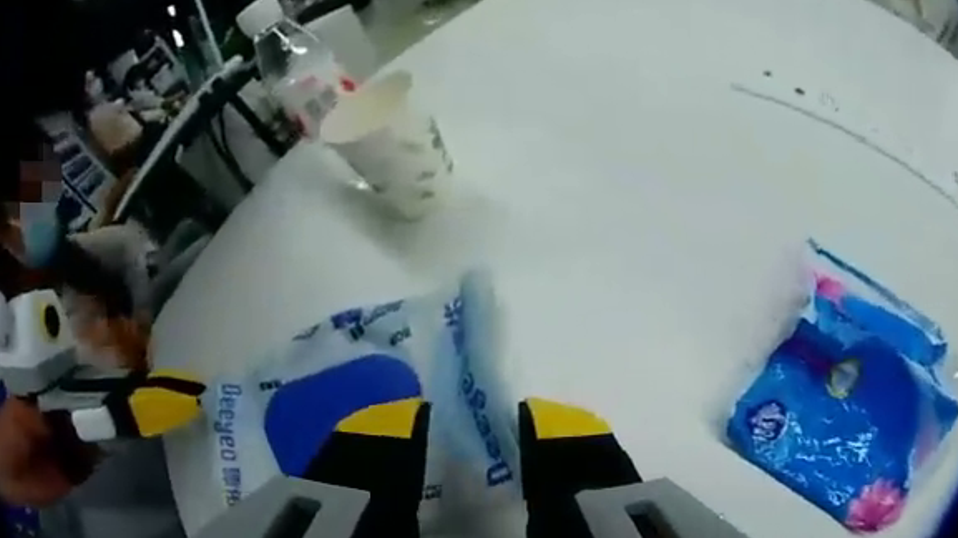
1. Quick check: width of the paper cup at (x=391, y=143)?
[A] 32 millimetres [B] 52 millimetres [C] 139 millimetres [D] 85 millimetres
[B]
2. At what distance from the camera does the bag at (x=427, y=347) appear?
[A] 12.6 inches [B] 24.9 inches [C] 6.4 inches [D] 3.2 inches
[C]
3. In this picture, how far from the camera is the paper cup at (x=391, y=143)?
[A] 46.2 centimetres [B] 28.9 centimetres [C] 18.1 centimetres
[C]
